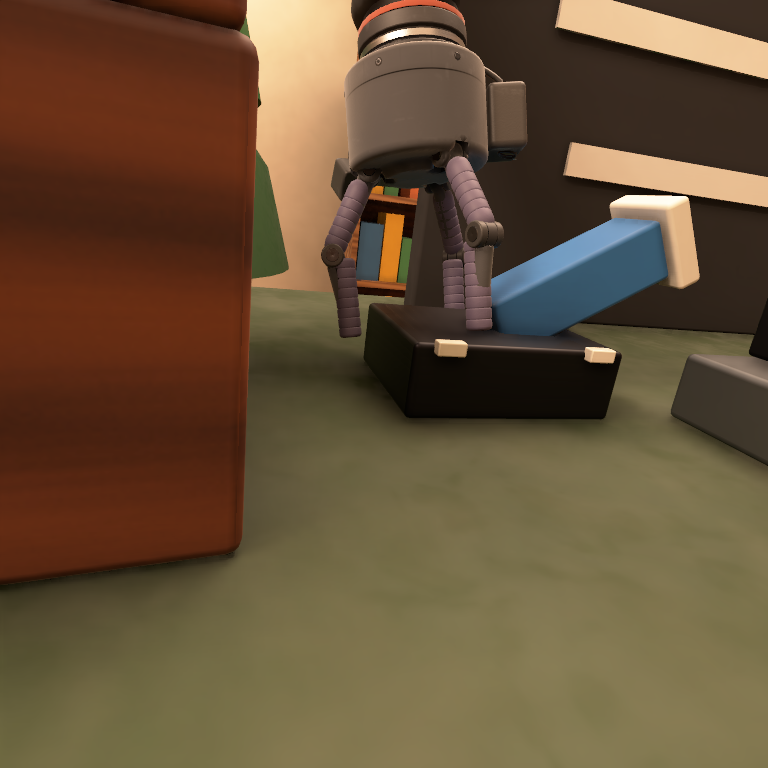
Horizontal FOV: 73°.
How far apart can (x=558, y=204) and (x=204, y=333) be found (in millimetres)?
499

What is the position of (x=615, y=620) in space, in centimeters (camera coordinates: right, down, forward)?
(6.3, 6.5, 14.2)

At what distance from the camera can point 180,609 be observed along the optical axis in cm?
12.8

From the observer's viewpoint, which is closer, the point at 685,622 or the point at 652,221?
the point at 685,622

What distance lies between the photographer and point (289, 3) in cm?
303.8

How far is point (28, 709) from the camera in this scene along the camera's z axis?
0.328ft

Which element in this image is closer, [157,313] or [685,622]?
[157,313]

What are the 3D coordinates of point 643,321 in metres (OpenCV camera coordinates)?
(0.305, -0.073, 0.611)

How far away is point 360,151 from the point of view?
29.0 centimetres

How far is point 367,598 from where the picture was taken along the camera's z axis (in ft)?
0.456

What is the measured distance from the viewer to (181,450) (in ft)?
0.427

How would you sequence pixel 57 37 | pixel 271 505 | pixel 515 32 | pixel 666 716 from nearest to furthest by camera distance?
1. pixel 57 37
2. pixel 666 716
3. pixel 271 505
4. pixel 515 32

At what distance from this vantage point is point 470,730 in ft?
0.350

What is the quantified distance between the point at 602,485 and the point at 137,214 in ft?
0.642

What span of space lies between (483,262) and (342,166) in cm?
16.5

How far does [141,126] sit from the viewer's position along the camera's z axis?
104 mm

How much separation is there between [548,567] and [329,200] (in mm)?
3568

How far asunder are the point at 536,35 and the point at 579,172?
5.08 inches

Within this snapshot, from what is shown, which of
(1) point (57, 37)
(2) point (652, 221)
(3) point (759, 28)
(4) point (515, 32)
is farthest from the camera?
(3) point (759, 28)

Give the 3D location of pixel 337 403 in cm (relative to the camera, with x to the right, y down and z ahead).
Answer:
(-2.4, 1.0, 27.0)

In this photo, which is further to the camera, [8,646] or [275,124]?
[275,124]

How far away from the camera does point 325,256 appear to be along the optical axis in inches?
12.26

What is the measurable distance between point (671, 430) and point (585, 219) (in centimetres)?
32.9
